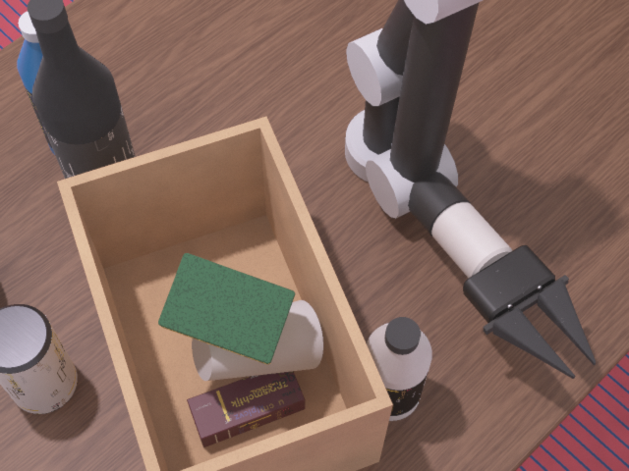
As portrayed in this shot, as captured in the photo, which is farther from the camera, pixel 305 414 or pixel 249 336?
pixel 305 414

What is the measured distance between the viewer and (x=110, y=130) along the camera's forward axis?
960 millimetres

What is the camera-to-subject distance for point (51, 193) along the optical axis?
110.1 centimetres

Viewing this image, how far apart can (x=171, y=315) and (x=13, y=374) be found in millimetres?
148

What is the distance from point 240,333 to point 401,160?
0.25m

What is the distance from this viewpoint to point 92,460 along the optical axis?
96.4 centimetres

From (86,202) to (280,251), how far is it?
0.22 metres

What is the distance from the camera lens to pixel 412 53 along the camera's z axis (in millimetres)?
867

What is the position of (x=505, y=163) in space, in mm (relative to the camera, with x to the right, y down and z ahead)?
(212, -80, 1124)

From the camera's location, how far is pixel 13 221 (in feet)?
3.56

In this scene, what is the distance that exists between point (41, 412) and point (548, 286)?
0.50 meters

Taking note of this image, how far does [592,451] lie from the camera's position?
5.978ft

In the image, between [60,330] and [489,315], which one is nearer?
[489,315]

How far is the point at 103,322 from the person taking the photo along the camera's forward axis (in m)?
0.85

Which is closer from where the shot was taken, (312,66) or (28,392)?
(28,392)

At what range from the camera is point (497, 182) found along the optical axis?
1112mm

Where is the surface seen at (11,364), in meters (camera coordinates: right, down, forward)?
(-0.263, 0.112, 0.880)
